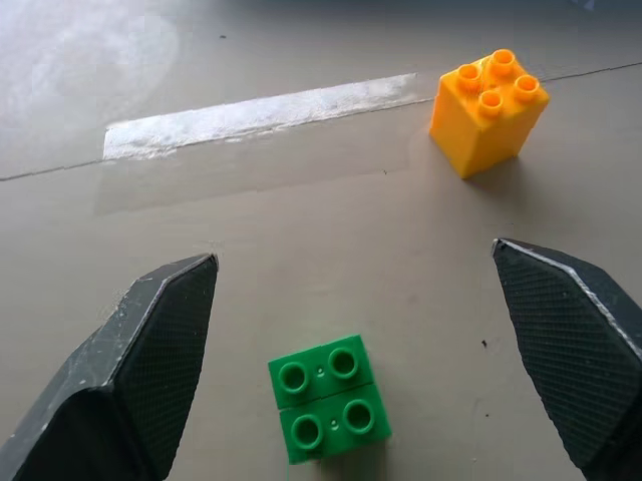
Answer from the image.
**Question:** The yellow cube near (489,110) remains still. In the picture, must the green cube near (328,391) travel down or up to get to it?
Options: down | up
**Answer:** up

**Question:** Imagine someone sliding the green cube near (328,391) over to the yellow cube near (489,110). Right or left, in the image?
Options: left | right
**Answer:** right

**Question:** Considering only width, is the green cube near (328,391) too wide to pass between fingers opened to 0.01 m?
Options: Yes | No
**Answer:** Yes

